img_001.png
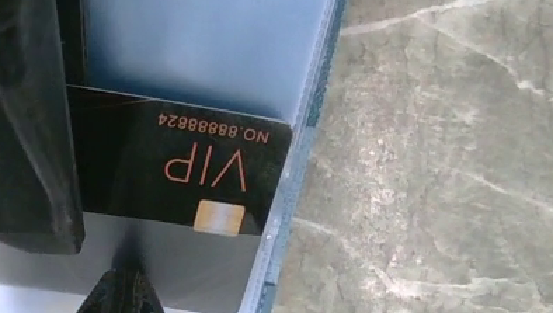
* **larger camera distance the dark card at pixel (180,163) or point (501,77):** point (501,77)
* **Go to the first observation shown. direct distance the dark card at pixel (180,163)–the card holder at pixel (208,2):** 0.035 meters
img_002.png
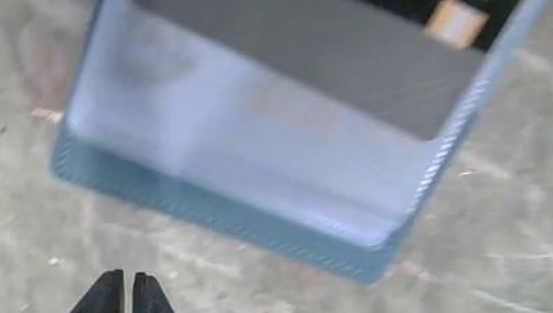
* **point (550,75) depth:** 0.176 meters
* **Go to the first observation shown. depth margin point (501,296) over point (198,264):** 0.030 meters
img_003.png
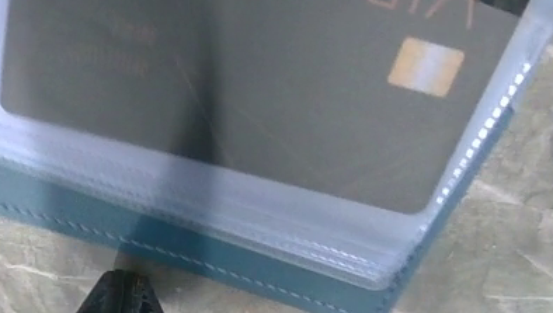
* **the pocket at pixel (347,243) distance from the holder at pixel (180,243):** 0.036 meters
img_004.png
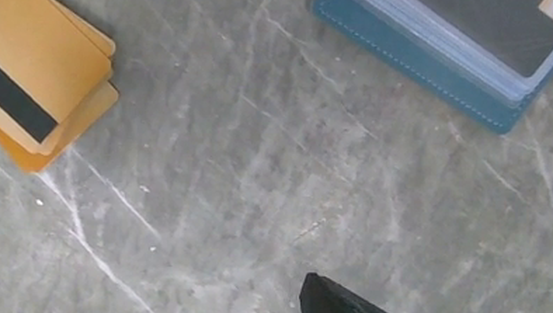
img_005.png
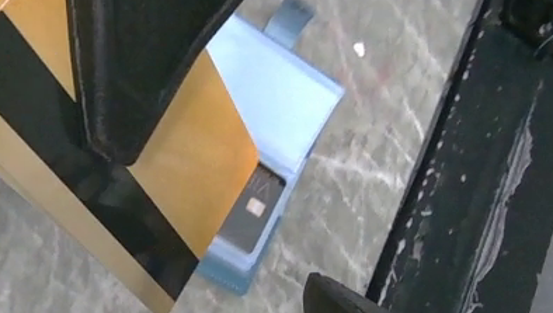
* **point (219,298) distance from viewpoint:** 0.364 meters
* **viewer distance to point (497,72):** 0.506 meters
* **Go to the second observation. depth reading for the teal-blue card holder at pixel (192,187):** 0.170 meters
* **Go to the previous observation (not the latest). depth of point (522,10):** 0.273 meters
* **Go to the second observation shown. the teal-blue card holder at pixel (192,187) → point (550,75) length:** 0.098 meters
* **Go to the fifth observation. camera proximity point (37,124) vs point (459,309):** point (37,124)
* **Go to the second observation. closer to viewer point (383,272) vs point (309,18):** point (309,18)
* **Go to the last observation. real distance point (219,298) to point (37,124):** 0.280 meters
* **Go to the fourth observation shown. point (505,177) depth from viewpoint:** 0.301 meters
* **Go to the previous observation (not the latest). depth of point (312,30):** 0.275 meters
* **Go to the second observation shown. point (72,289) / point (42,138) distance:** 0.053 meters
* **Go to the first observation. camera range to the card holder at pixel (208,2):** 0.133 meters
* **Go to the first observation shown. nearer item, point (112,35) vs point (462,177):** point (112,35)
